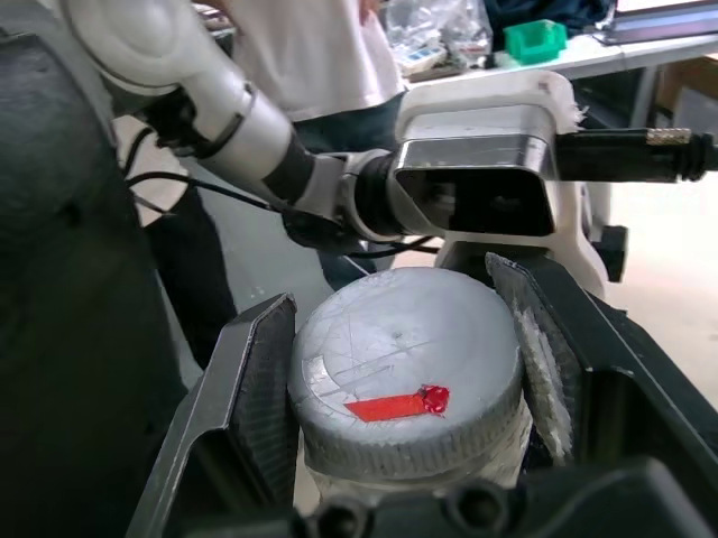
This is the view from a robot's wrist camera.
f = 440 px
camera range to the surface at 293,157 = 30.9 centimeters
the surface at 123,37 behind the surface at 404,448 (depth) = 14.3 centimeters
direct distance the surface at 339,302–the surface at 189,155 = 22.3 centimeters
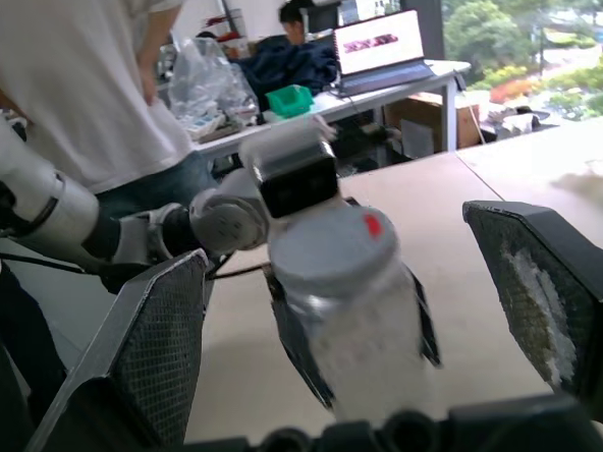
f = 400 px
camera range to the surface at 115,59 = 102.1 centimeters
the surface at 118,60 behind the surface at 593,154 (depth) = 45.3 centimeters
direct distance the surface at 175,225–the surface at 143,91 = 91.5 centimeters
